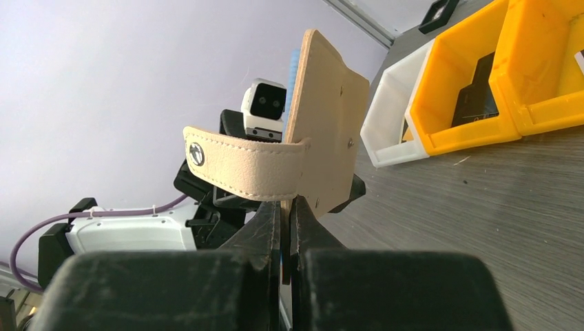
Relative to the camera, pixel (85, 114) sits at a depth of 28.1in.
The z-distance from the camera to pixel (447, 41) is 16.9in.
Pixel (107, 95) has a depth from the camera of 28.3in.
